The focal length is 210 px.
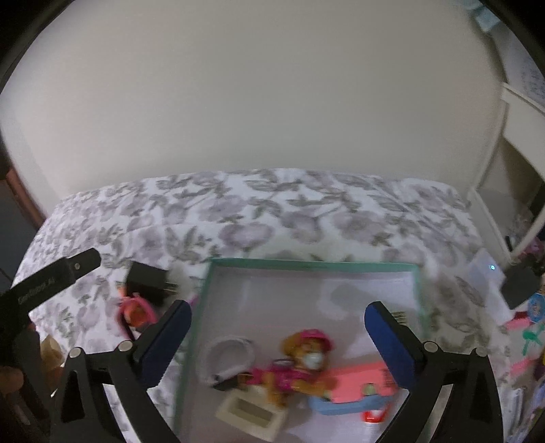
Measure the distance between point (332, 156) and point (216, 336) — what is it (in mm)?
345

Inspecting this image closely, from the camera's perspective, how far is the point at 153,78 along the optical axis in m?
0.266

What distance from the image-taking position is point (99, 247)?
0.300m

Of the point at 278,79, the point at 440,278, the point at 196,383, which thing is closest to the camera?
the point at 196,383

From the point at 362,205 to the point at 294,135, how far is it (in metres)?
0.173

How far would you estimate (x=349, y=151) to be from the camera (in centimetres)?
34.4

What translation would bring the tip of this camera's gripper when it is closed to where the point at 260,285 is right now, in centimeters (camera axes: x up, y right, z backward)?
(-1.4, -1.9, -10.3)

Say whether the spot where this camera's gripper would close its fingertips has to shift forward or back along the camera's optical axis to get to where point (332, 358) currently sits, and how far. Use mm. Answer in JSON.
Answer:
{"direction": "forward", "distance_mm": 46}

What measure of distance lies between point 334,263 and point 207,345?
0.518 feet

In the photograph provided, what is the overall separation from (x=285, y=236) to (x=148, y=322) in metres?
0.202

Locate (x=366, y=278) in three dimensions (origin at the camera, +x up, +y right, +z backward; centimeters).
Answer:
(-4.3, 10.2, -22.0)

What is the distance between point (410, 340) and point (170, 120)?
1.564 feet

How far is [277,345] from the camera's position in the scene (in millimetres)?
189

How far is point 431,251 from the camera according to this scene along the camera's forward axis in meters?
0.237

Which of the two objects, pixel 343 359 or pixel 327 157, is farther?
pixel 327 157

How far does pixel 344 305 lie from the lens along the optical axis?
8.16 inches

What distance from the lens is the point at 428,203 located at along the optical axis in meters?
0.295

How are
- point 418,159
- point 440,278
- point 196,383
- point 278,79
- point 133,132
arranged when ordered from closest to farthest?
point 196,383 < point 440,278 < point 278,79 < point 418,159 < point 133,132

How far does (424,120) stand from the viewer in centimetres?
26.3

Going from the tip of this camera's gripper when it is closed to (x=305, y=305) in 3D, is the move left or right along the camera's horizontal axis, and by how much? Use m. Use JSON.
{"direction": "right", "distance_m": 0.030}

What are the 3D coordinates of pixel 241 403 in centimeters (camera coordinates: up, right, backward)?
(-13.7, -2.9, -13.5)

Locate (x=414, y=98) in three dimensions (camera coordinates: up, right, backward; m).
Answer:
(0.245, 0.240, -0.240)

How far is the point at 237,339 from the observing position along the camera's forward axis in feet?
0.590

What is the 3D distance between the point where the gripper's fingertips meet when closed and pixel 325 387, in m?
0.090

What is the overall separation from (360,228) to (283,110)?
233mm

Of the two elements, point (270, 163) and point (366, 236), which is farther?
point (270, 163)
